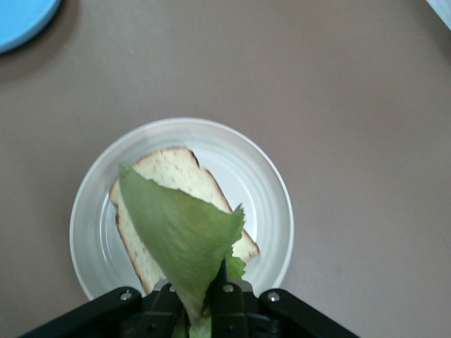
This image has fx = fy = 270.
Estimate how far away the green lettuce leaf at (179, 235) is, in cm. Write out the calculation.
Physical size ≈ 4.1 cm
Edges: (150, 253), (221, 211)
Apparent size = sqrt((221 - 150)^2 + (253 - 211)^2) = 82 px
Depth = focal length * physical size / apparent size = 270 * 4.1 / 82 = 13.5 cm
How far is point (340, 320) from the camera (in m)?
0.259
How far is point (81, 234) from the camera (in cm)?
23.8
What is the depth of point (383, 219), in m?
0.286
